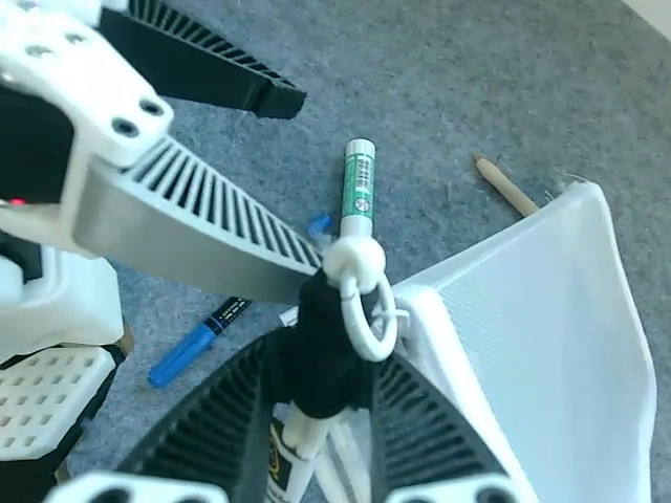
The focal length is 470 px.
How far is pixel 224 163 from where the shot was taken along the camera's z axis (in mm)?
315

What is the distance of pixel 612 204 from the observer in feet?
1.128

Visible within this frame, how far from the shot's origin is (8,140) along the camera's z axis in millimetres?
99

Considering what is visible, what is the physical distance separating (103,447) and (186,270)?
0.567 ft

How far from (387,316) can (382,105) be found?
0.275 metres

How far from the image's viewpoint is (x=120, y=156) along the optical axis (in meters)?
0.100

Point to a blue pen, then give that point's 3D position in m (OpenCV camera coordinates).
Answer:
(194, 347), at (-0.082, 0.051, 0.251)

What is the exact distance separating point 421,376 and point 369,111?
11.02 inches

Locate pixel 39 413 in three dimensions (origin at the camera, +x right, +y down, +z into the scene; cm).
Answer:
(-14.4, 7.5, 22.0)

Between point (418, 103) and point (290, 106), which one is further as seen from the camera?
point (418, 103)

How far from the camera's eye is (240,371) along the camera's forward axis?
10.6cm

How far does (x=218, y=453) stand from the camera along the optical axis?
0.085 m

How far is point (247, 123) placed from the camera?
333 millimetres

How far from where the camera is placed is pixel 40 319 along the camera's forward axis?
0.195 metres

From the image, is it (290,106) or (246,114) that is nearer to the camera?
(290,106)

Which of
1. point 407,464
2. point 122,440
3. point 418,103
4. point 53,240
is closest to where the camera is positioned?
point 407,464

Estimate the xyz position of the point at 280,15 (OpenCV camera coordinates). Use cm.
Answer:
(-5.5, -19.2, 38.5)

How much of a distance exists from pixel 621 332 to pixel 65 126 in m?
0.300
